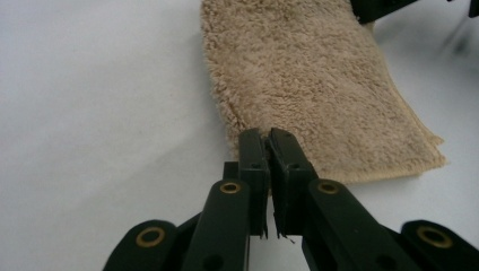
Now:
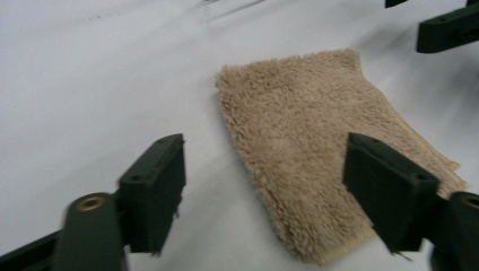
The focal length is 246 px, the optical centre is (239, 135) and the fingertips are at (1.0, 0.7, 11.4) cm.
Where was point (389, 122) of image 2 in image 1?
[378, 85]
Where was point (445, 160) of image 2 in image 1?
[429, 134]
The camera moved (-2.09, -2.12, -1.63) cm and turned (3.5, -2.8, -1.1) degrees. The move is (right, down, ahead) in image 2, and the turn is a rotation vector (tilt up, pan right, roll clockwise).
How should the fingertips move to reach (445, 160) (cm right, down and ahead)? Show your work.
Same point in image 1: (429, 134)
Lens distortion: small
Without the rotation = (429, 134) rotated by (-3.5, 2.8, 1.1) degrees = (449, 153)
Shift in y = 153 − 160 = -7 px, too small to triangulate
Depth ≈ 17.6 cm
Right of the camera ≈ 14.9 cm
Down from the camera ≈ 1.8 cm
Offset = (right, down, depth) − fingertips = (14.9, 1.8, 17.6) − (1.0, 0.7, 11.4) = (13.9, 1.1, 6.2) cm
Between the fingers? no
